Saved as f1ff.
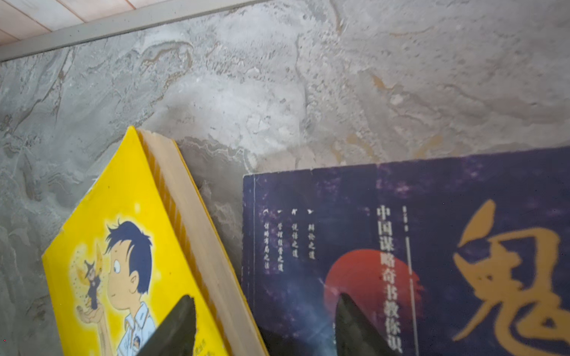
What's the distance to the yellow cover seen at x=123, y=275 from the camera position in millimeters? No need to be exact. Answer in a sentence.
The yellow cover seen at x=123, y=275 sits about 141 mm away.
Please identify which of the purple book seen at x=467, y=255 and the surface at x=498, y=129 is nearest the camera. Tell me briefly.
The purple book seen at x=467, y=255.
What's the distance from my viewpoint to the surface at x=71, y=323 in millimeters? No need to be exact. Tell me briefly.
160 mm from the camera.
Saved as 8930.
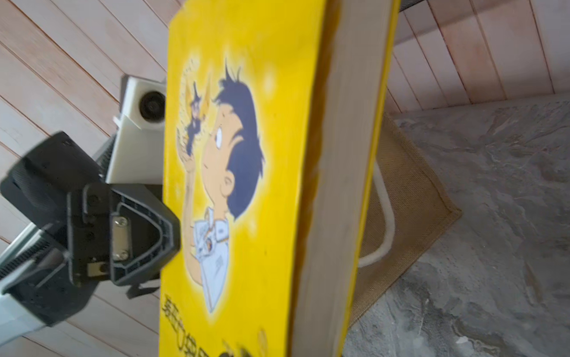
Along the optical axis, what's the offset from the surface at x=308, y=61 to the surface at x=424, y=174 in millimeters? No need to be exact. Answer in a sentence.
The surface at x=424, y=174 is 345 mm farther back.
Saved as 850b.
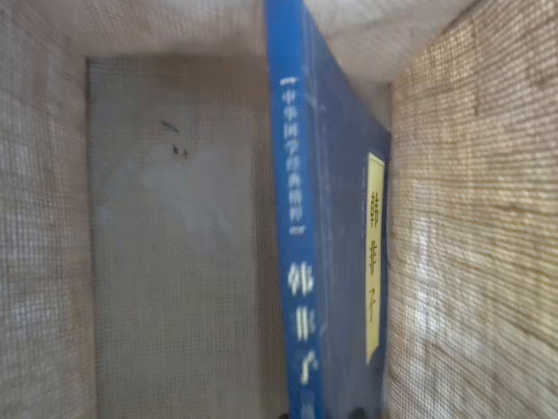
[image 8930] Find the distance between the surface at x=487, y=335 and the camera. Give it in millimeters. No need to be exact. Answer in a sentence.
The surface at x=487, y=335 sits about 314 mm away.
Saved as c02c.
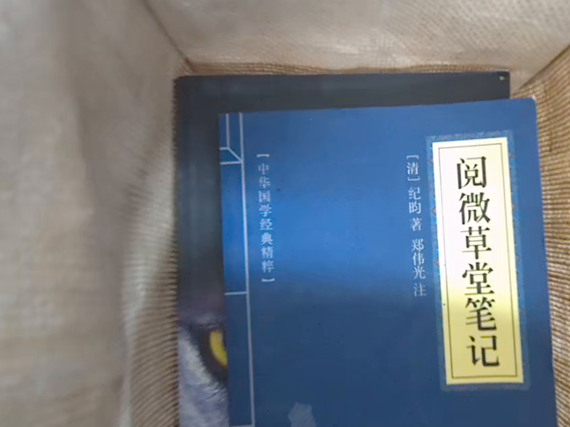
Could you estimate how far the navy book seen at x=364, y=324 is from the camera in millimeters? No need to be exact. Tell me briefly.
Estimated at 180 mm.
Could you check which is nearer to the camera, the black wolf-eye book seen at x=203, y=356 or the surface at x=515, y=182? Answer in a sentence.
The surface at x=515, y=182 is closer.
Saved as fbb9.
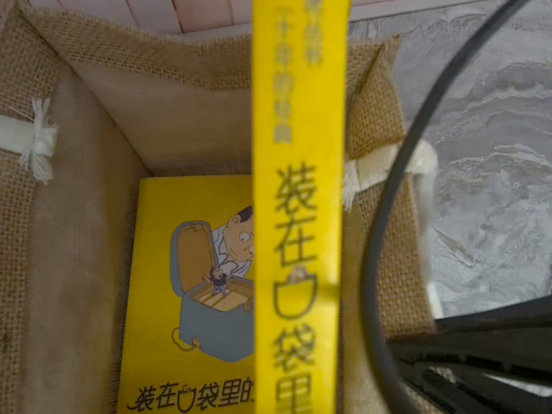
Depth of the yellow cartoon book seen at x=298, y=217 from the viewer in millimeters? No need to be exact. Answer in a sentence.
Its depth is about 51 mm.
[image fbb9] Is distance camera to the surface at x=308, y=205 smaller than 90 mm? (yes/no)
yes
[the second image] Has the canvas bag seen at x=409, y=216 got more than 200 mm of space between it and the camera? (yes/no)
yes
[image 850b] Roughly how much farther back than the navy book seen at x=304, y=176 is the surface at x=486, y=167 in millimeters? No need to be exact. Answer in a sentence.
It's 34 mm farther away.
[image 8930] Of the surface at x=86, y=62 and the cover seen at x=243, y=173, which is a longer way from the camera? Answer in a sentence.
My answer is the surface at x=86, y=62.
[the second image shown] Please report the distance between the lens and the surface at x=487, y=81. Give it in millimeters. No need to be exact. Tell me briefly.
About 581 mm.
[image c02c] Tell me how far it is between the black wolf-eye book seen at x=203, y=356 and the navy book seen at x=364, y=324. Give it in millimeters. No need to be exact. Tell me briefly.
66 mm
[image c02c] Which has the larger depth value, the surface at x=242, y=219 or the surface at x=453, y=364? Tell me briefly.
The surface at x=242, y=219, by depth.
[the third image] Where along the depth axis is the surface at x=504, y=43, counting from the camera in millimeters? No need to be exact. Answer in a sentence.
It's 90 mm away.
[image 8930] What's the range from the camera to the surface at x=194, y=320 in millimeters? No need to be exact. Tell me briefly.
136 mm or so.
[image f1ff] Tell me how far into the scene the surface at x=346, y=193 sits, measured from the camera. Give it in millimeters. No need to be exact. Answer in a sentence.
I'd say 116 mm.
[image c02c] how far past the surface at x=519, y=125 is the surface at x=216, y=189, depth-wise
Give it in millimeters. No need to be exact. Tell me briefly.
By about 38 mm.
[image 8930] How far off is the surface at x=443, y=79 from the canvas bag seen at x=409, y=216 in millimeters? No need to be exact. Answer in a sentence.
It comes to 376 mm.
